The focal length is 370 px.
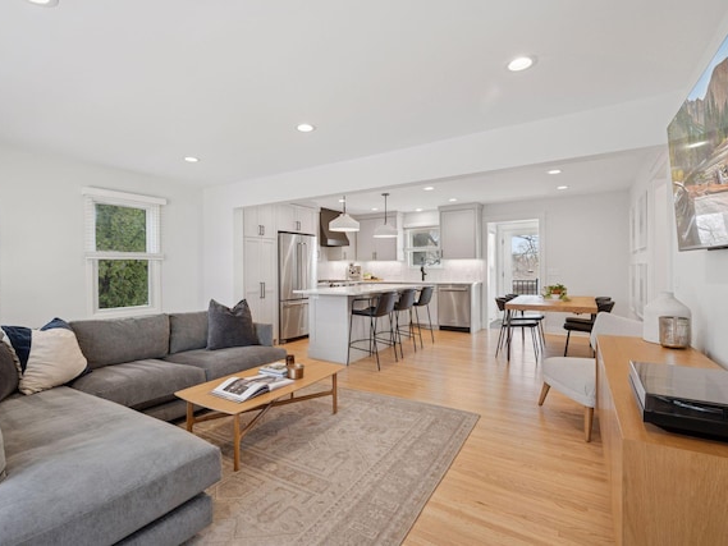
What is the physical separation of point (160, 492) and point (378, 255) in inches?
282

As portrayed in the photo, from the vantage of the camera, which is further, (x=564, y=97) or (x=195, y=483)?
(x=564, y=97)

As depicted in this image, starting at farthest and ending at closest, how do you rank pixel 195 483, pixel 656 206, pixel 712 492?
1. pixel 656 206
2. pixel 195 483
3. pixel 712 492

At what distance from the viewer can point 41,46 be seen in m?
1.96

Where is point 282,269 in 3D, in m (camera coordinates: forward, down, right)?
(6.10, -0.06, -1.38)

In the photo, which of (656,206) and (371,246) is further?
(371,246)

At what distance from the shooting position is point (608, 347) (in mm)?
2239

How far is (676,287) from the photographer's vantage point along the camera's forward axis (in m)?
2.76

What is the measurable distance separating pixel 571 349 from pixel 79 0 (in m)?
6.35

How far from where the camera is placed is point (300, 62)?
219cm

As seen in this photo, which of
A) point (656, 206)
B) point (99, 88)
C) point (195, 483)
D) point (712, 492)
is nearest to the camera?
point (712, 492)

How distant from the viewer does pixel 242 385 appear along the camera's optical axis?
250 centimetres

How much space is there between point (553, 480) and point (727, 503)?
1382 mm

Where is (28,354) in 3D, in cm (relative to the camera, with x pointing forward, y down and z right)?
(235, 54, -223)

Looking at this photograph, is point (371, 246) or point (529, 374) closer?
point (529, 374)

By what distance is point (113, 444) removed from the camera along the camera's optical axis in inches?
61.9

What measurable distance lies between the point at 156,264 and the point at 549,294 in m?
5.43

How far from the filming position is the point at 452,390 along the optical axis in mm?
3737

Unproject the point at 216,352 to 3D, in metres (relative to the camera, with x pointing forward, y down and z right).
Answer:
(3.45, 0.76, -1.41)

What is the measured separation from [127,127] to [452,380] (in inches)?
158

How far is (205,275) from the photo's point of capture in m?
5.52

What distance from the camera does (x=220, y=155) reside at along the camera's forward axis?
3.96 metres

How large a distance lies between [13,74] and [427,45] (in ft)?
8.47
